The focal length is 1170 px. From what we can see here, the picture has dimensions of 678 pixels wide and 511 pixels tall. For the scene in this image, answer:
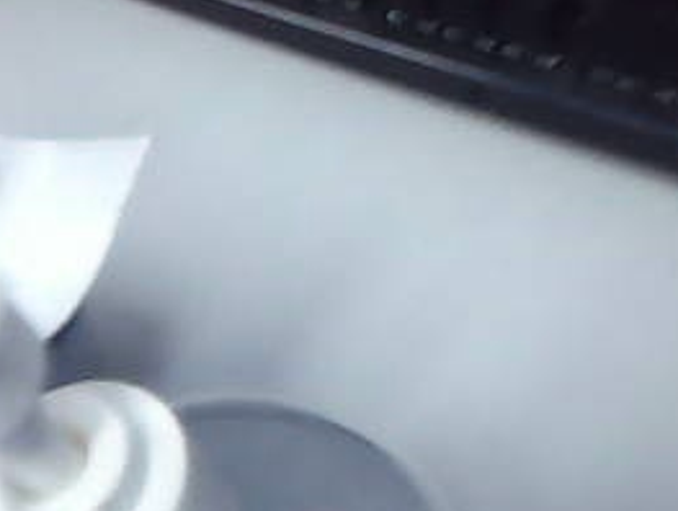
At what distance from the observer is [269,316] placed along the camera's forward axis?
30.8 cm

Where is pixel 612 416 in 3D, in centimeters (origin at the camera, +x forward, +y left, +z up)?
(26.7, -6.3, -3.7)

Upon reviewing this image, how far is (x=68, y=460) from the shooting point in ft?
0.43

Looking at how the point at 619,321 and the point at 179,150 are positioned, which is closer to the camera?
the point at 619,321

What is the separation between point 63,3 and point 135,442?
0.30 m

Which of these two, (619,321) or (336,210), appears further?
(336,210)

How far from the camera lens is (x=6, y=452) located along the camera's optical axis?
12.5 centimetres

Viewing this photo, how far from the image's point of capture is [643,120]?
286mm

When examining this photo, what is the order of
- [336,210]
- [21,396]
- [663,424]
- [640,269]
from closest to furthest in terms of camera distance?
[21,396] < [663,424] < [640,269] < [336,210]

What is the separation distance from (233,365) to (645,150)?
4.65 inches

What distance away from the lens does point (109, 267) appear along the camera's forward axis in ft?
1.09

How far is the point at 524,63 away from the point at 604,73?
2.3cm

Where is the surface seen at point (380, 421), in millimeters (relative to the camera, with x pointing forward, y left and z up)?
(281, -10, -40)

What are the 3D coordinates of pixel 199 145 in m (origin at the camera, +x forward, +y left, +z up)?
(0.353, 0.042, 0.033)

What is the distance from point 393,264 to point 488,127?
2.06 inches

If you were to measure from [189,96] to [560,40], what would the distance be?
0.12 m

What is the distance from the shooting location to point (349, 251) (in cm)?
31.5

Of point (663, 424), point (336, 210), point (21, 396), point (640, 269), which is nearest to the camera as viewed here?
point (21, 396)

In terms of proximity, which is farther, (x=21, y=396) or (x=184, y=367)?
(x=184, y=367)

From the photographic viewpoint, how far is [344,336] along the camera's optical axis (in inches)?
11.75

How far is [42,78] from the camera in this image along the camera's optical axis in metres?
0.39

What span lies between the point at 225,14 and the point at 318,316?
0.385ft

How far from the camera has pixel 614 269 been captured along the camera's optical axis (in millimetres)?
292
